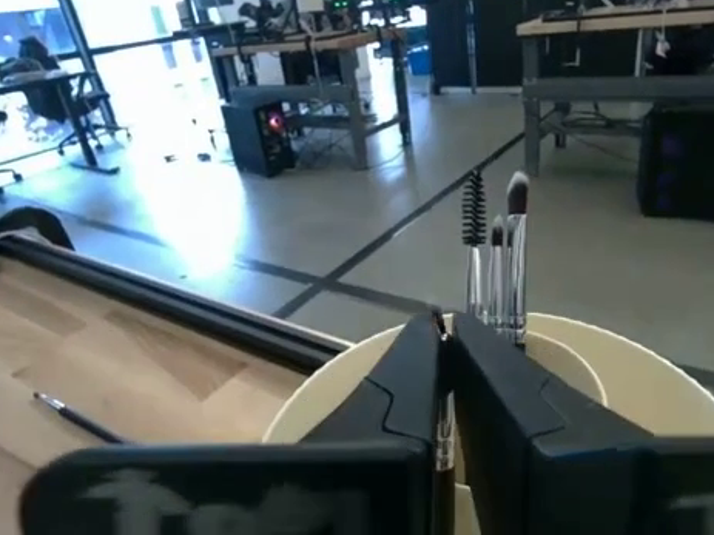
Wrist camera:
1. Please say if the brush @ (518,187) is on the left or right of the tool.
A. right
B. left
A
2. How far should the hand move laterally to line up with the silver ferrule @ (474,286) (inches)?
Right by 0.4 in.
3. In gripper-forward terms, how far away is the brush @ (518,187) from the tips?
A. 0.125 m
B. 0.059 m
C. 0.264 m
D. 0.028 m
B
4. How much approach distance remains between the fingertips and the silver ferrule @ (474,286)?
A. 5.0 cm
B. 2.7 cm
A
